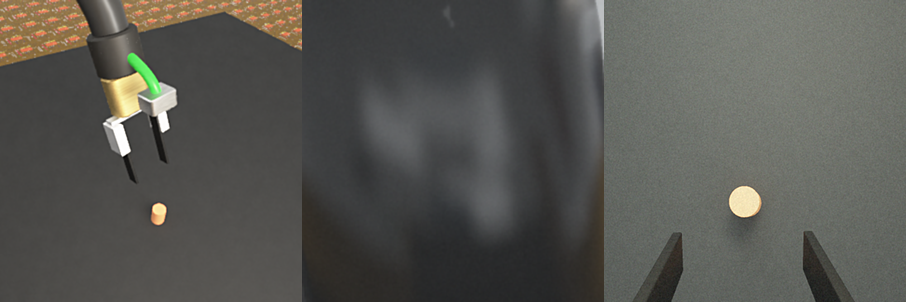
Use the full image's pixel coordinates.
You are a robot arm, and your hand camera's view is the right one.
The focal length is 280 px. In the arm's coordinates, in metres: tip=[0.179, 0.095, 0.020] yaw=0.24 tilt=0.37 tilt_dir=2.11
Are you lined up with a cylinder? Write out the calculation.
Cylinder: pixel (745, 202)
Going straight down, the gripper lands at: (757, 234)
Offset right in the picture ≈ -0.008 m
Offset up in the picture ≈ 0.028 m
Picture right, in the arm's axes = (cos(yaw), sin(yaw)) = (cos(0.24), sin(0.24)) = (0.971, 0.238)
Picture up, in the arm's axes = (-sin(yaw), cos(yaw)) = (-0.238, 0.971)
Move = offset right * picture right + offset up * picture up = -0.008 * (0.971, 0.238) + 0.028 * (-0.238, 0.971) = (-0.014, 0.025) m
Target = tip + move = (0.179, 0.095) + (-0.014, 0.025) = (0.165, 0.120) m
Length of the move = sqrt((-0.014)^2 + 0.025^2) = 0.029 m
Lined up (within 0.02 m)? 0.029 >= 0.02, so no
